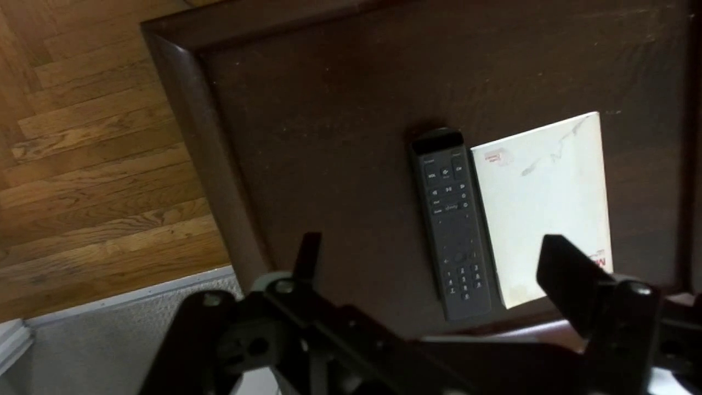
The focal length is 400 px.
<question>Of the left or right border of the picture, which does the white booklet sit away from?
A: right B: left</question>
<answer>B</answer>
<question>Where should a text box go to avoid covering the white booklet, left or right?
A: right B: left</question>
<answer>B</answer>
